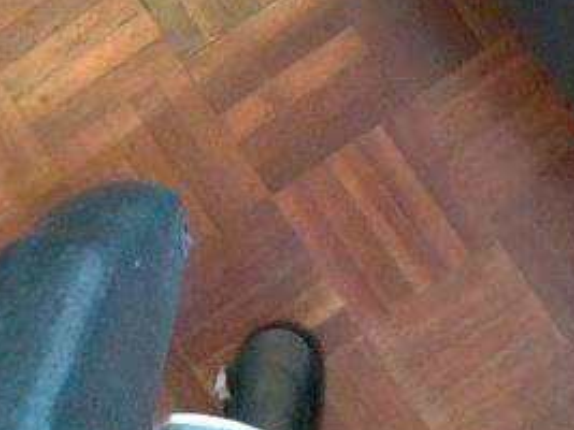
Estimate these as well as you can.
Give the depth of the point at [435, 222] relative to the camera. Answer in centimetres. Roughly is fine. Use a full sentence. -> Measured from the camera, the point at [435, 222] is 67 cm away.
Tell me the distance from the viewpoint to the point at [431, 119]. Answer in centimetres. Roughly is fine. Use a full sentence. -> The point at [431, 119] appears at a camera distance of 67 cm.
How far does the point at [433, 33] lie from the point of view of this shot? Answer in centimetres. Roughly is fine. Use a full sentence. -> In this image, the depth of the point at [433, 33] is roughly 67 cm.
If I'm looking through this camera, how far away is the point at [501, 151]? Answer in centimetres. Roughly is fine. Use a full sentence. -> The z-distance from the camera to the point at [501, 151] is 66 cm.
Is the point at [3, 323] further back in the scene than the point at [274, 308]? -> No
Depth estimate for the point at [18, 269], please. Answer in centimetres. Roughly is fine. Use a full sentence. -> From where the picture was taken, the point at [18, 269] is about 7 cm away.
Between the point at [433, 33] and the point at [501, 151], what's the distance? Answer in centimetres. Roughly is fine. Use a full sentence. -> As the crow flies, the point at [433, 33] to the point at [501, 151] is 11 cm.
